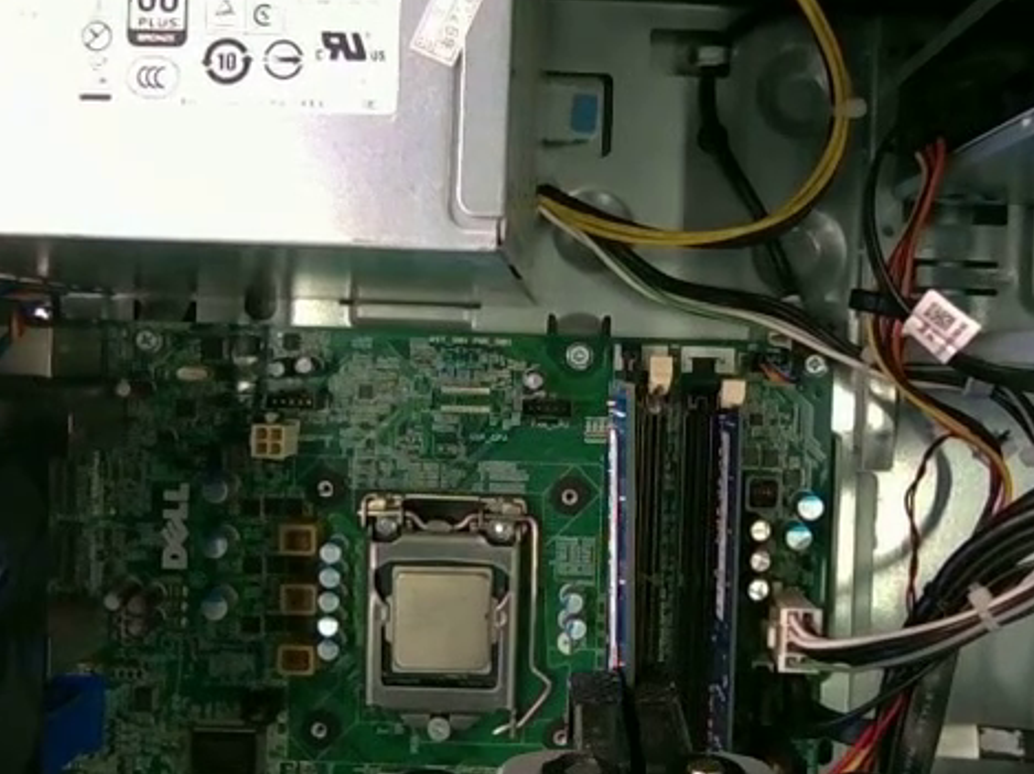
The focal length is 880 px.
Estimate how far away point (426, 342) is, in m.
0.269
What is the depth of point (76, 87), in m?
0.126
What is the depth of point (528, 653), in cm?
26.7
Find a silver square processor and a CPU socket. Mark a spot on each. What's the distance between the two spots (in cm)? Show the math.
Silver square processor: pixel (442, 607), depth ≈ 26.2 cm
CPU socket: pixel (442, 559), depth ≈ 26.3 cm
Gap in the image plane ≈ 1.4 cm
Depth gap = 26.3 − 26.2 = 0.1 cm
Total distance = √(gap in the image plane² + depth gap²) = √(1.4² + 0.1²) = 1.4 cm
